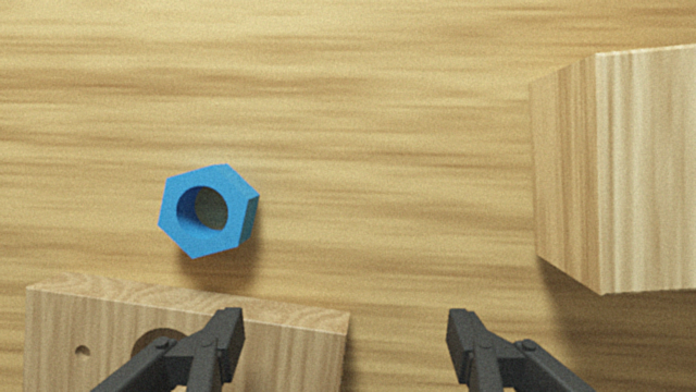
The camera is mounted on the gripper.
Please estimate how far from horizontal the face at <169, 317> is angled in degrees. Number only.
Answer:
0
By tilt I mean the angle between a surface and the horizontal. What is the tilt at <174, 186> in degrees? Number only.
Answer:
0
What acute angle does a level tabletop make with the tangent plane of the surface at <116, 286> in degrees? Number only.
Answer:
90
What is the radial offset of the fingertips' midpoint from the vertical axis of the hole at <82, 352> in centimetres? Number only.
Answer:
13
